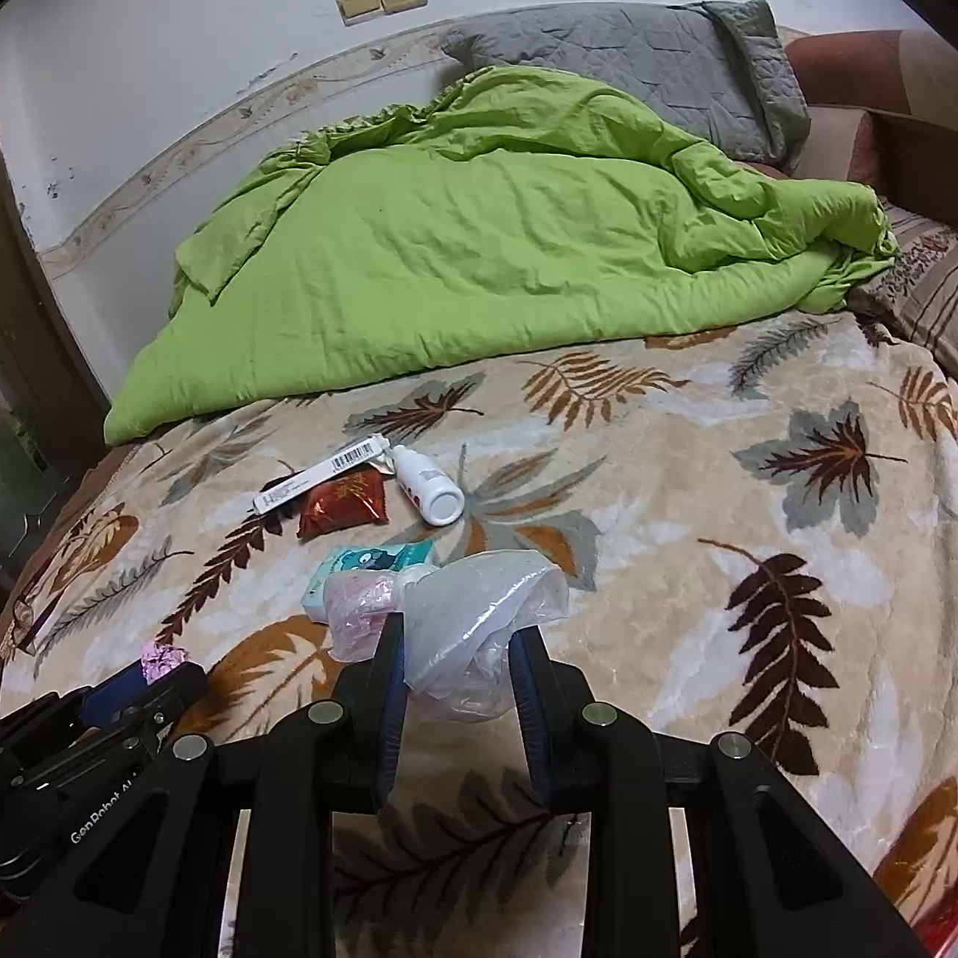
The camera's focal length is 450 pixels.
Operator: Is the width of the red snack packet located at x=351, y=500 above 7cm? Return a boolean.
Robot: False
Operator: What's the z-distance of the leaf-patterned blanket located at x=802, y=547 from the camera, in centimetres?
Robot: The leaf-patterned blanket located at x=802, y=547 sits about 20.0cm away.
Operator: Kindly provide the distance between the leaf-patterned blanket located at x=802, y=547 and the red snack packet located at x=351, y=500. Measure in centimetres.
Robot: Around 29.5cm, point to point.
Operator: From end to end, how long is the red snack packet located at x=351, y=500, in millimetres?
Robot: That's around 64mm.
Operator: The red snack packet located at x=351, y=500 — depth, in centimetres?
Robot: Somewhere near 31.8cm.
